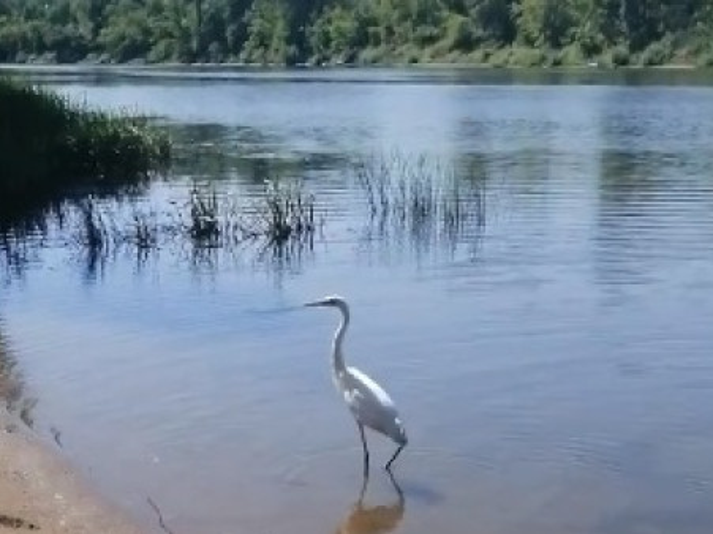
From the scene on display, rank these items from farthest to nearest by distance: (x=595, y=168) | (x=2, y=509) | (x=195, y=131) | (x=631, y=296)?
(x=195, y=131) > (x=595, y=168) > (x=631, y=296) > (x=2, y=509)

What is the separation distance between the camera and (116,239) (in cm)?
2494

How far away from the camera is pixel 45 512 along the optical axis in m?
9.81

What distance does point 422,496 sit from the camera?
35.3 ft

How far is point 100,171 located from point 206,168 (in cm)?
413

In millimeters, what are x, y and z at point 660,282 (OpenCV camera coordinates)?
(4309, 213, 19395)

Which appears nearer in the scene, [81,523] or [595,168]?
[81,523]

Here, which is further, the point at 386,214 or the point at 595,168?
the point at 595,168

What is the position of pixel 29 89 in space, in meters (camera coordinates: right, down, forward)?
(-8.44, -4.59, 34.83)

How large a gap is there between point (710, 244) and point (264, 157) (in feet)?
64.0

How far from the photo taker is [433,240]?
23.7 metres

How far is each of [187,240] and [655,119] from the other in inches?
1133

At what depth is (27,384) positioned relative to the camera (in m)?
14.6

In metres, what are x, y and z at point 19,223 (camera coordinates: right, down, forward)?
(-6.76, -0.87, 27.12)

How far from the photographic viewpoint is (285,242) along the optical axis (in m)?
23.8

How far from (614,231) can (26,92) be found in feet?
54.7

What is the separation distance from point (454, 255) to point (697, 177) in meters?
10.8

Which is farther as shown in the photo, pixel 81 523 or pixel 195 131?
pixel 195 131

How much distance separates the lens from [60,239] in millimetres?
25633

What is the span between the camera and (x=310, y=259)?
74.0 feet

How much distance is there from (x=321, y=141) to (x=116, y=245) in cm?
2051

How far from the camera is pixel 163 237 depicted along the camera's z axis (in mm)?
25168

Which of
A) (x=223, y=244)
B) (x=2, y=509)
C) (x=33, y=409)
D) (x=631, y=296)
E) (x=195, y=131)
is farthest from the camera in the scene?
(x=195, y=131)
